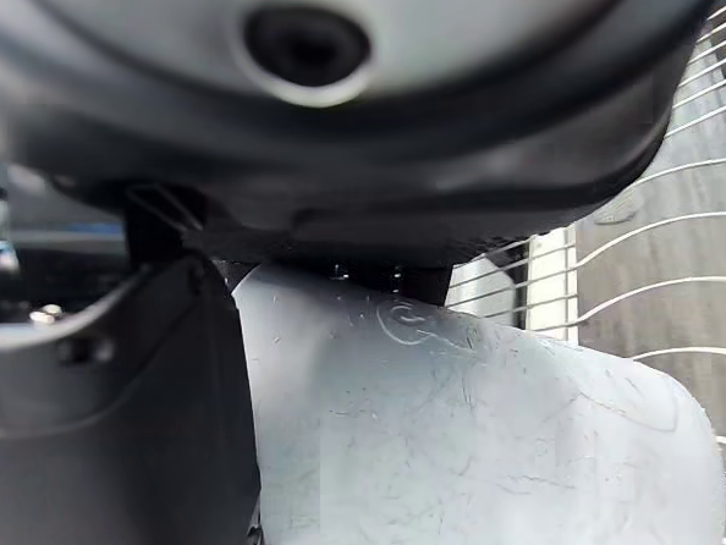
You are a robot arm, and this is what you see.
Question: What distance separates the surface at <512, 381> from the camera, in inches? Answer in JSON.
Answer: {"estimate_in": 3.7}

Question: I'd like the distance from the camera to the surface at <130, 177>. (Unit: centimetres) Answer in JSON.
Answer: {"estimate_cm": 5.2}

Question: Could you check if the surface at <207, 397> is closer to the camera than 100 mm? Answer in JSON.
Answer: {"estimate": true}

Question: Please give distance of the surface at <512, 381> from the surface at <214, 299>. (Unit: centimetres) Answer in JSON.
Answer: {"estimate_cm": 7.5}

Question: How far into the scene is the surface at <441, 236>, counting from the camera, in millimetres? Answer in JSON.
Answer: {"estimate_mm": 78}

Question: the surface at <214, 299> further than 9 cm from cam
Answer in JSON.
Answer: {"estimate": false}

